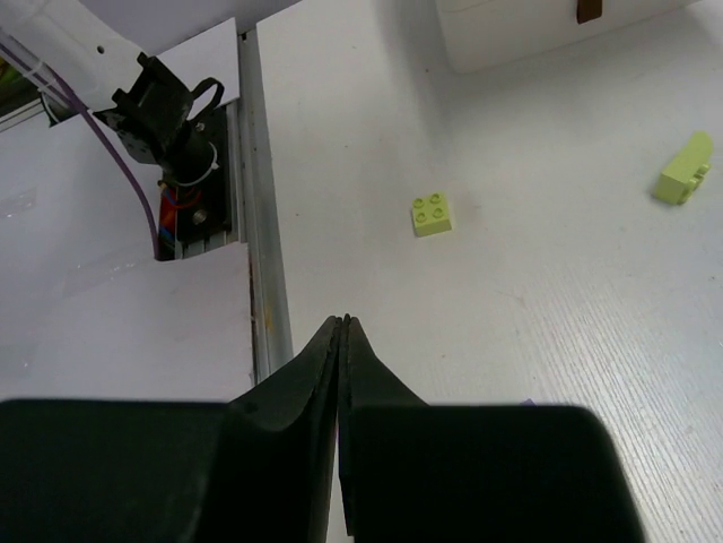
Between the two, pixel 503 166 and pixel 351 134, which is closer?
pixel 503 166

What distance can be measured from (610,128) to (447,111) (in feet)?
0.52

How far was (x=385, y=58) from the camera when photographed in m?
0.54

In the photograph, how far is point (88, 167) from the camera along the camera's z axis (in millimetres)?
665

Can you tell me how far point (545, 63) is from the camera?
457 millimetres

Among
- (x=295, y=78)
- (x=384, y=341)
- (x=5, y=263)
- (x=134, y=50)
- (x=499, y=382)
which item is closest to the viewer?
(x=499, y=382)

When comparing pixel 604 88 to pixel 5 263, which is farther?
pixel 5 263

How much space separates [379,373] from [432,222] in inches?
12.72

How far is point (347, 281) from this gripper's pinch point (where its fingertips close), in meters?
0.28

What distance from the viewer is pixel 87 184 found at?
0.65 meters

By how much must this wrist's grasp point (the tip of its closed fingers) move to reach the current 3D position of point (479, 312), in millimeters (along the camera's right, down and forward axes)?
(105, 13, 224)

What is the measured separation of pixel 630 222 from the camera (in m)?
0.36

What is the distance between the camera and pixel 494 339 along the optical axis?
1.180ft

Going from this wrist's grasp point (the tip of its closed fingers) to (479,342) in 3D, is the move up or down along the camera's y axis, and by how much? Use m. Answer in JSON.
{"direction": "down", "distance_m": 0.036}

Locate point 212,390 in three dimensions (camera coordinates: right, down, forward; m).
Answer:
(-0.143, 0.108, 0.424)

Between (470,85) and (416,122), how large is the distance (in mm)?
71

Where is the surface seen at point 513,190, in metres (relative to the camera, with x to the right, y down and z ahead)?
(0.141, -0.081, 0.410)

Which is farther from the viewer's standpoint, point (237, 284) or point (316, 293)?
point (237, 284)

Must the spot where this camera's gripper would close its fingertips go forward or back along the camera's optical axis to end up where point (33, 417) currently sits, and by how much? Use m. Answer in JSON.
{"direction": "back", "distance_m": 0.117}

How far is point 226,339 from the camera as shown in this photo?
443 mm

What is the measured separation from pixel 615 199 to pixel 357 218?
0.23 metres

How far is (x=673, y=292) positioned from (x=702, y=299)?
0.058ft

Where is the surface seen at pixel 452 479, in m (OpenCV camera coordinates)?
(0.006, 0.013, 0.030)

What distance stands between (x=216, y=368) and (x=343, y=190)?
225mm

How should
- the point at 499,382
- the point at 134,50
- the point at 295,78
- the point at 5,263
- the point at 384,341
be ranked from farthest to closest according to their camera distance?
the point at 5,263
the point at 295,78
the point at 134,50
the point at 384,341
the point at 499,382

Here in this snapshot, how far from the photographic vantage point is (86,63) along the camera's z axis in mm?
388

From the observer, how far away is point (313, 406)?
0.08 metres
